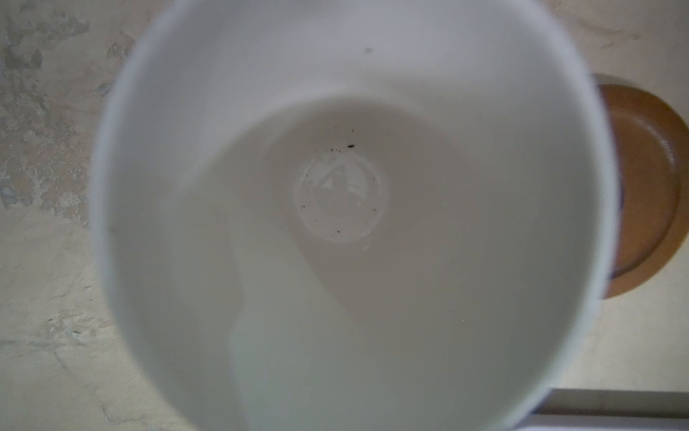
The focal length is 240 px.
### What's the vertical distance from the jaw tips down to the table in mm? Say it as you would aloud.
Fifty-nine millimetres

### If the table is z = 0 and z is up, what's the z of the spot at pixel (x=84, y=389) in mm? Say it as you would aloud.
Zero millimetres

